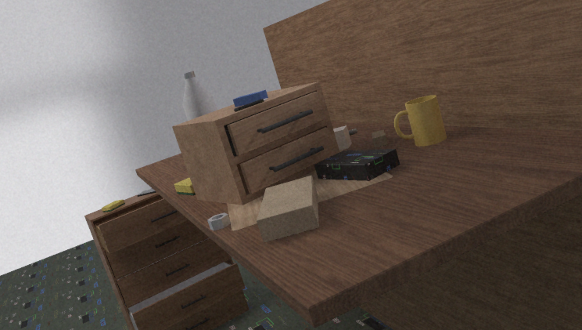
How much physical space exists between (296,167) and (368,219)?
16.57 inches

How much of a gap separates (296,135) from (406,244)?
0.60 m

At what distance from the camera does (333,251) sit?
841 mm

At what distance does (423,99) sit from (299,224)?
531 mm

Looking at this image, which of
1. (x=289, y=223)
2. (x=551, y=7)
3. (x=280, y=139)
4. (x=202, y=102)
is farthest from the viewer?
(x=202, y=102)

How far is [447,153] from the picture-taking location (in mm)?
1170

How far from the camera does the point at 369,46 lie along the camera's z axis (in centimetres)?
176.0

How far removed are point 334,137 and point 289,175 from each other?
0.538 feet

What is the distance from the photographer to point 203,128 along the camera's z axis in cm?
126.9

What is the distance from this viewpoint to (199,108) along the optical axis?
1531 mm

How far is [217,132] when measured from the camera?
122.4cm

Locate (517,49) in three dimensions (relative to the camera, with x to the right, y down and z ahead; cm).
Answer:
(48.8, -24.8, 122.3)

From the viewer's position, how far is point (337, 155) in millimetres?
1285

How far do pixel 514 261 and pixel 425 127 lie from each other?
491 mm

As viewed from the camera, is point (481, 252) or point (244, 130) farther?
point (481, 252)

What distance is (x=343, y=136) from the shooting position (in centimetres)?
149.5

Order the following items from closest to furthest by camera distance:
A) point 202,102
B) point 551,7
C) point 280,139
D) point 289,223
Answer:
point 289,223 → point 551,7 → point 280,139 → point 202,102

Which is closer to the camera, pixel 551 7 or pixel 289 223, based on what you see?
pixel 289 223

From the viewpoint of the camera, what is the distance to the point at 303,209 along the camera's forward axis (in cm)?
95.2

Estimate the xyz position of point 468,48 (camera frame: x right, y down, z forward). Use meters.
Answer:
(0.425, -0.280, 1.360)

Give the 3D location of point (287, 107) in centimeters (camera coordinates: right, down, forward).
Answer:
(-0.8, -13.2, 130.9)

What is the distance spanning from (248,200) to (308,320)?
1.901ft

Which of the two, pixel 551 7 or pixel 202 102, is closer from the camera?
pixel 551 7
